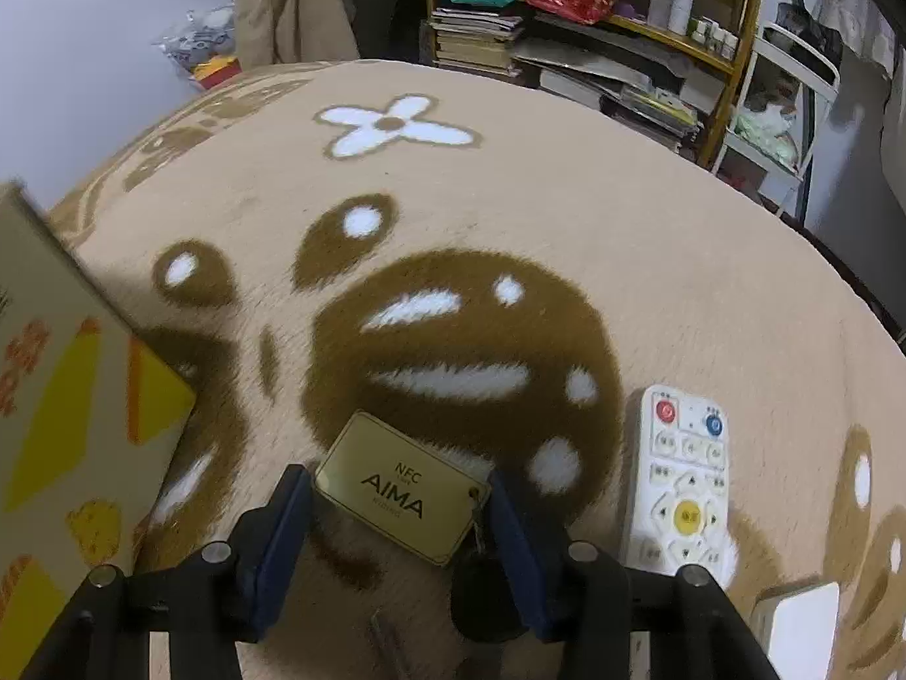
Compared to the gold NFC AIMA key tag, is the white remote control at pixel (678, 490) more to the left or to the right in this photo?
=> right
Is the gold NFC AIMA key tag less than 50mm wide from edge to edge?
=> Yep
